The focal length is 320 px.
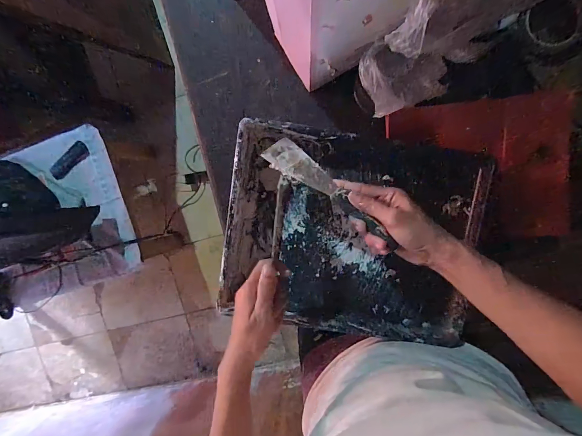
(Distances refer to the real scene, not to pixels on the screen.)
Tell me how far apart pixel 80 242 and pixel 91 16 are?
0.773m

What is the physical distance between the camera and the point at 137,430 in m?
1.259

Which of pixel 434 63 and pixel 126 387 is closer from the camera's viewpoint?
pixel 434 63

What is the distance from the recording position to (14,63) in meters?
1.011

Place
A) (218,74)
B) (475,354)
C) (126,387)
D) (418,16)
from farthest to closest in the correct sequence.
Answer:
(126,387)
(218,74)
(475,354)
(418,16)

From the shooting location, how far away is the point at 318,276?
1.597 ft

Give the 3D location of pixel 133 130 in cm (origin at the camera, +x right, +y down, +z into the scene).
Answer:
(-63.8, -35.4, 127.7)

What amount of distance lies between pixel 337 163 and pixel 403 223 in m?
0.162

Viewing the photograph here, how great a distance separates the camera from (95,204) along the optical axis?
1033 mm

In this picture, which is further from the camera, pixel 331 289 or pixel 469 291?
pixel 331 289

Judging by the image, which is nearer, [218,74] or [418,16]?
[418,16]

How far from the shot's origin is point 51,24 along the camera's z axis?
1.027 meters

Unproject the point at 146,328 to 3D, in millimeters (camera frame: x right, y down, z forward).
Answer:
(-669, 512, 1467)

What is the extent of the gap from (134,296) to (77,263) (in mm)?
436

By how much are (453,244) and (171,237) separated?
4.180ft

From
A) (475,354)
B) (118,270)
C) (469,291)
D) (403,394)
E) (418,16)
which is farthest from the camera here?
(118,270)

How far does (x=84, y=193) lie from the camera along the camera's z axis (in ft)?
3.476

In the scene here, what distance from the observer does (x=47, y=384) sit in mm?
1590

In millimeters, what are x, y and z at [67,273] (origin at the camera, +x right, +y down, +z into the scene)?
(-753, 186, 1066)

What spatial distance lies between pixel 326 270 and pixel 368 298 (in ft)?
0.251

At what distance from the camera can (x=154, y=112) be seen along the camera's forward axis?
1306 millimetres

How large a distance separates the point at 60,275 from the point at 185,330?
22.72 inches

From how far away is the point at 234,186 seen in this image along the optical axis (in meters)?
0.435
